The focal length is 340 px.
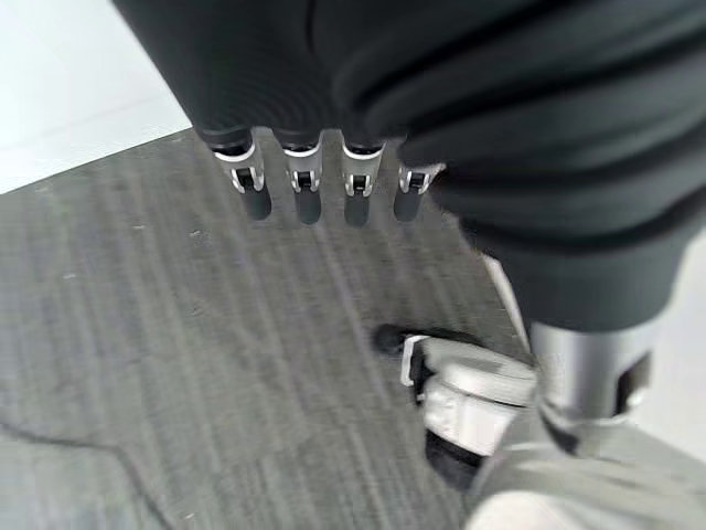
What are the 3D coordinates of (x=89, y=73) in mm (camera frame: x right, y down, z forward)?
(-398, -314, 510)

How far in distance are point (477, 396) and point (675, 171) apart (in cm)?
29.9

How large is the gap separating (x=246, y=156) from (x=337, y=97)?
0.249 ft

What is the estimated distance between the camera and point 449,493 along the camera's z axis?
589 mm

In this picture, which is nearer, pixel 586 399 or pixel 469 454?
pixel 586 399

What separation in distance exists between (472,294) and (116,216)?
0.674 m

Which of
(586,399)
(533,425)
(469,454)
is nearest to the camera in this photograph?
(586,399)

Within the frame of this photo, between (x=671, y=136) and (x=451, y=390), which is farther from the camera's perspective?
(x=451, y=390)

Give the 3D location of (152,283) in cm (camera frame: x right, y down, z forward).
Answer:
(-37.6, -0.4, 63.4)

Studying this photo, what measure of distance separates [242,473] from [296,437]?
109 millimetres

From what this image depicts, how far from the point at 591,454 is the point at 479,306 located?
20.46 inches

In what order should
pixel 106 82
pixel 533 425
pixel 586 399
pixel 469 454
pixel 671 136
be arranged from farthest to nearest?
pixel 106 82, pixel 469 454, pixel 533 425, pixel 586 399, pixel 671 136

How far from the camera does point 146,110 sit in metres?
0.612

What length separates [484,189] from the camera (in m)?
0.062

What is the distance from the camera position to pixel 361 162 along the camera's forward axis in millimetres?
156

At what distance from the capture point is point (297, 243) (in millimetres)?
639

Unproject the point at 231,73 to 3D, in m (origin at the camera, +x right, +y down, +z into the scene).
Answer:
(-0.027, -0.044, 0.072)

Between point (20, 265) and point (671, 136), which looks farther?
point (20, 265)

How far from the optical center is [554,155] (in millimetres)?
51

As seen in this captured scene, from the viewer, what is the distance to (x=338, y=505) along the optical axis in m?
0.592

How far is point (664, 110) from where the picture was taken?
0.044 meters

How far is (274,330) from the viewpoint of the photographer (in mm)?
623

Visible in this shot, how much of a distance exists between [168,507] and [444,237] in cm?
67.6
